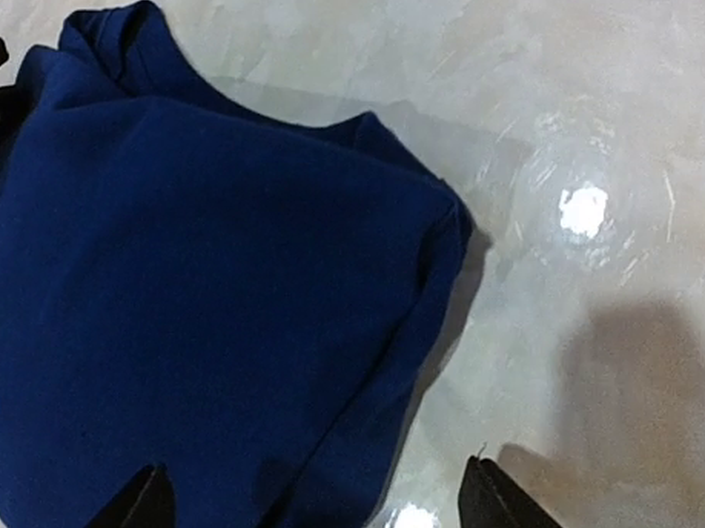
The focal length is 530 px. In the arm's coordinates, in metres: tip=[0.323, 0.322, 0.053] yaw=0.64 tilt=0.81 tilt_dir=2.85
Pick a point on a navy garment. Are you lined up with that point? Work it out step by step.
Navy garment: pixel (194, 284)
Spot straight below the gripper: (401, 446)
Offset right in the image ~ -0.054 m
Offset up in the image ~ 0.045 m
Image right, in the arm's axes = (cos(yaw), sin(yaw)) = (cos(0.64), sin(0.64)) = (0.802, 0.597)
Image up, in the arm's axes = (-sin(yaw), cos(yaw)) = (-0.597, 0.802)
Move = offset right * image right + offset up * image up = -0.054 * (0.802, 0.597) + 0.045 * (-0.597, 0.802) = (-0.070, 0.004) m
Goal = tip + move = (0.323, 0.322) + (-0.070, 0.004) = (0.253, 0.326) m
Distance to move = sqrt((-0.070)**2 + 0.004**2) = 0.070 m
Lined up (within 0.02 m)? 0.070 >= 0.02, so no
